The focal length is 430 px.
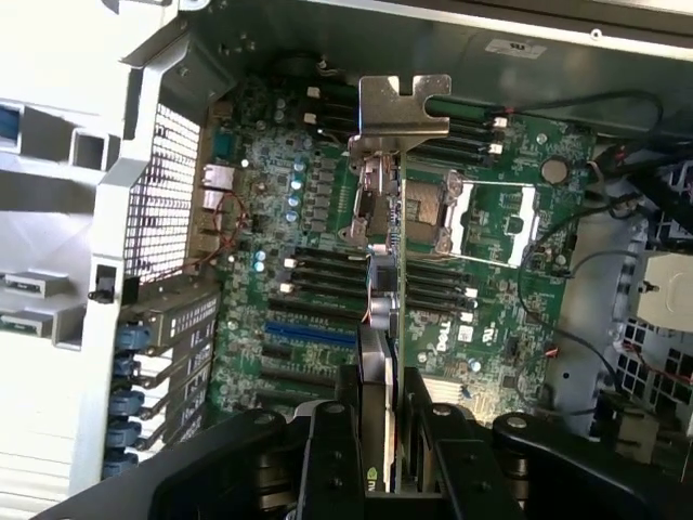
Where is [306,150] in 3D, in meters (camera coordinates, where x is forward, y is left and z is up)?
(0.349, 0.032, 0.094)

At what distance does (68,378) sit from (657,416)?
48.5 cm

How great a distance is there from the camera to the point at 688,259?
263 millimetres

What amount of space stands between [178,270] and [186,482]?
0.826ft

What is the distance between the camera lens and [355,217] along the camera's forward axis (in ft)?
1.147

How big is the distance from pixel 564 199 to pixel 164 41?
0.306m

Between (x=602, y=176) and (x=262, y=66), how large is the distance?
0.883ft

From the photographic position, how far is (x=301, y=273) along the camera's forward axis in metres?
0.354

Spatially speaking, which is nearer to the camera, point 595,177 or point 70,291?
point 595,177

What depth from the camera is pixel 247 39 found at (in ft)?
0.917

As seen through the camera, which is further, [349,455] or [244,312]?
[244,312]

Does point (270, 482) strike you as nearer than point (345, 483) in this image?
No

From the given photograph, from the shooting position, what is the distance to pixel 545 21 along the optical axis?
19.4 centimetres

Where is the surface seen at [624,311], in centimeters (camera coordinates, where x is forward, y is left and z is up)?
(36.2, -23.9, -4.0)

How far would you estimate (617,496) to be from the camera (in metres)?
0.079

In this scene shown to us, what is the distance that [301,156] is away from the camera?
0.350 metres

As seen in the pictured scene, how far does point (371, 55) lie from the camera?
27.9 cm

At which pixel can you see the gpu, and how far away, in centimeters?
(396, 314), 14.6 centimeters
